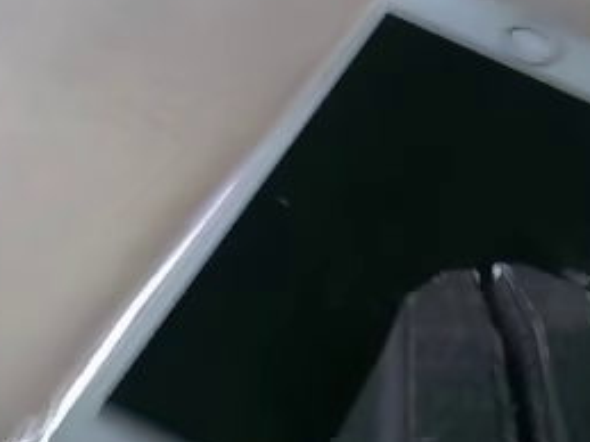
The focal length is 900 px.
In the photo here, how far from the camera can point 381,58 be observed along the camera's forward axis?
0.154m

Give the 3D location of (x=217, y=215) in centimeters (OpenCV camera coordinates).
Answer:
(-1.0, -0.1, 12.5)

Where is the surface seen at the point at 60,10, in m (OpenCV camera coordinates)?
(-0.037, -0.034, 0.150)

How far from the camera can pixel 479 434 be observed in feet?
0.206

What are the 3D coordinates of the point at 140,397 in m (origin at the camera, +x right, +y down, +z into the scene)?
(-0.017, 0.020, 0.103)

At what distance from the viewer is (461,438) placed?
6.2cm

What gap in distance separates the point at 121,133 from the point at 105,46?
20mm

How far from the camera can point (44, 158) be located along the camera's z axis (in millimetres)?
127

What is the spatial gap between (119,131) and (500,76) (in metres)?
0.066

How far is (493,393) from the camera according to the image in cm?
6.6

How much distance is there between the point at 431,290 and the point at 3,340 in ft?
0.166

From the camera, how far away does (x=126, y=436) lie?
0.326 ft

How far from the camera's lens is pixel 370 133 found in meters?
0.141

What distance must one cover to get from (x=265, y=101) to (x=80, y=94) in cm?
2.7

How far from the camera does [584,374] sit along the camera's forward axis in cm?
6.6

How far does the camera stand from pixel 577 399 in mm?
64

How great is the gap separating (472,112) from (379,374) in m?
0.082

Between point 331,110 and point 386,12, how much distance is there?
0.103 feet
